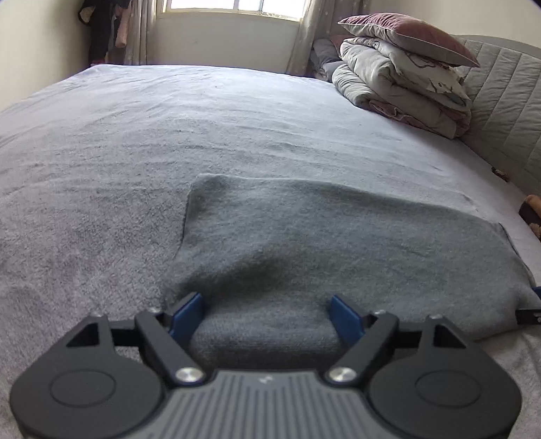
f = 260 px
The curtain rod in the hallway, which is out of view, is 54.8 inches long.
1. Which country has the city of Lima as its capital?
Peru
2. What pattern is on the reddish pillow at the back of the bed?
It has a small repeating pattern in a lighter colour.
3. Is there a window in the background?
Yes, part of a bright window can be seen at the top of the photo.
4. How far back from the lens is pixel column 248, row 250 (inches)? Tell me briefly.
Estimated at 6.7 inches.
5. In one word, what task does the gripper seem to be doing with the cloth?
Folding
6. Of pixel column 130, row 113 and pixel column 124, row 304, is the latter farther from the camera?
No.
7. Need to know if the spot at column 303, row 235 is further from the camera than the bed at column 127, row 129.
No.
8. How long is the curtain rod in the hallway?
54.8 inches
